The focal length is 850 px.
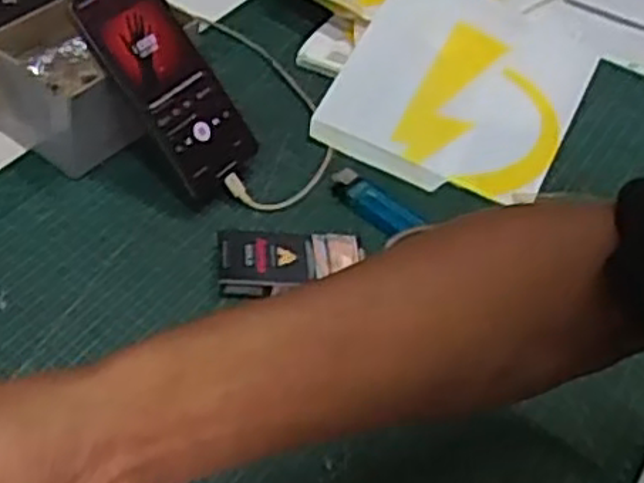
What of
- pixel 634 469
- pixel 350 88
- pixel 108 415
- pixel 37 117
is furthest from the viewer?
pixel 350 88

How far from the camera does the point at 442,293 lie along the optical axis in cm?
38.3

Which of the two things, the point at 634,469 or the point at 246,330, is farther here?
the point at 634,469

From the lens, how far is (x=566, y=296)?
404 millimetres

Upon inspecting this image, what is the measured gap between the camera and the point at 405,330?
37.5 cm

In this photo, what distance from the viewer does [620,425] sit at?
55.5cm

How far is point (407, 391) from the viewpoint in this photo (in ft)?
1.245

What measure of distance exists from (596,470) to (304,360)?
0.251m

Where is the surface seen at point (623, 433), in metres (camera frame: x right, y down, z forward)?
(0.169, 0.110, 0.551)

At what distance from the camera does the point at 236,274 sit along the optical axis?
0.558 m

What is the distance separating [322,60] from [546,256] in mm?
393

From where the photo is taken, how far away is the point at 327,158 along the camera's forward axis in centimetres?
66.2

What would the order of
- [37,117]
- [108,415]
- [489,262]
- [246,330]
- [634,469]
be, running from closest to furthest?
[108,415]
[246,330]
[489,262]
[634,469]
[37,117]

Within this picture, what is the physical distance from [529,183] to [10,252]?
0.393 meters

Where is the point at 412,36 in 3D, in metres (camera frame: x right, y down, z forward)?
(0.071, -0.166, 0.707)

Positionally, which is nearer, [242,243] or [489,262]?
[489,262]

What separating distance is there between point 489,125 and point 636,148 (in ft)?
0.395

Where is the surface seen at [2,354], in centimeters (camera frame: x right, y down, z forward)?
(-19.4, 7.0, 50.1)

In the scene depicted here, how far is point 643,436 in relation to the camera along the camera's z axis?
55.1 centimetres

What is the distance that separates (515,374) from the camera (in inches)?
15.93

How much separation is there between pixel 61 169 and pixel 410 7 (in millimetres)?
312

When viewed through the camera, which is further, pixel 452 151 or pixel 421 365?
pixel 452 151

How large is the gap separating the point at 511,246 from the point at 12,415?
0.224m
